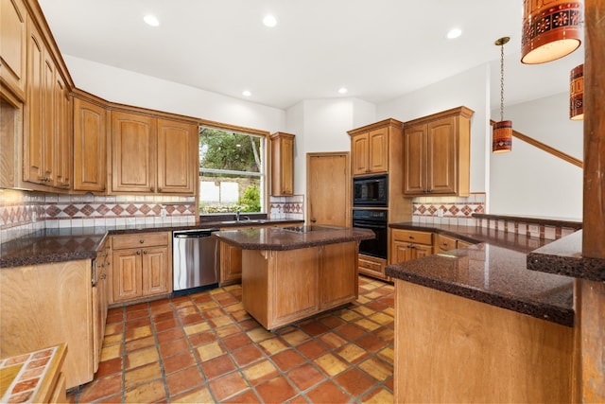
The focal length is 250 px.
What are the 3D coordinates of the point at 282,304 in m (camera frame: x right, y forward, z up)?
(-0.19, 2.35, -0.96)

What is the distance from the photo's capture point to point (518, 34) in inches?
109

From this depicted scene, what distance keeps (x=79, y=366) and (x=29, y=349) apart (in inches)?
11.8

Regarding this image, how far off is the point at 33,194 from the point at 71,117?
867 millimetres

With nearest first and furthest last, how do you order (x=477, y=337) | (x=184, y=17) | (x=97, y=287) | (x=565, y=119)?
1. (x=477, y=337)
2. (x=97, y=287)
3. (x=184, y=17)
4. (x=565, y=119)

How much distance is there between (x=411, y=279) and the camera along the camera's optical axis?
1.15 m

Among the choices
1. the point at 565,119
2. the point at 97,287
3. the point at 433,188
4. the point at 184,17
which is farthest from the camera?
the point at 565,119

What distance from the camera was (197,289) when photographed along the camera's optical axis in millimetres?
3371

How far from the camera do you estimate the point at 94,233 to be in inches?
103

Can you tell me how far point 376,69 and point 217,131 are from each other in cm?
275

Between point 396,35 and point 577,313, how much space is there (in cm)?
306

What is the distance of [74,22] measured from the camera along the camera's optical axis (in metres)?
2.56

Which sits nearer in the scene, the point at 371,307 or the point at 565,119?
the point at 371,307

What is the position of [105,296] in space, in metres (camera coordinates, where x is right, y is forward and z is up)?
(-1.88, 2.39, -0.90)

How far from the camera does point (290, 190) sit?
4758mm

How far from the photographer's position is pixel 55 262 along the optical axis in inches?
62.3

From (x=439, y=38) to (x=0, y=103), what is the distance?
12.5 feet

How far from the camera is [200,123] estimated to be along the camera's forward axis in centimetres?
404

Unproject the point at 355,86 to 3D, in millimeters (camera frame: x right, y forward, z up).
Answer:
(871, 4094, 1882)

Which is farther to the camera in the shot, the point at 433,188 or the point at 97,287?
the point at 433,188

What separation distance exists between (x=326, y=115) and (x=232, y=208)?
7.90ft

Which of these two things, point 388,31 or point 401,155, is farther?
point 401,155

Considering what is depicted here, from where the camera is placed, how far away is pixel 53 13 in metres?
2.45
